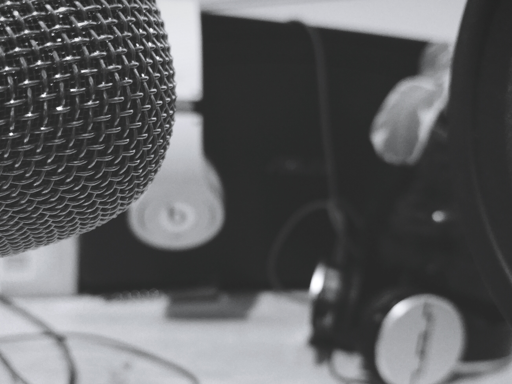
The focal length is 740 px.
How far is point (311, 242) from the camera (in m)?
0.69
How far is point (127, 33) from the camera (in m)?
0.31
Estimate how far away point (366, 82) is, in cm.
66.5
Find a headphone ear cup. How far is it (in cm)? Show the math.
Position in the image: (412, 340)
Opposite edges: (360, 348), (465, 330)
Size in the image = sqrt((465 - 360)**2 + (348 - 330)**2) = 107 px
Real size ~ 7.2 cm
Depth = focal length * real size / size in the image = 740 * 7.2 / 107 = 49.8 cm
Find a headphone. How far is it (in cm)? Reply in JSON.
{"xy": [411, 290], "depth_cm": 49.6}
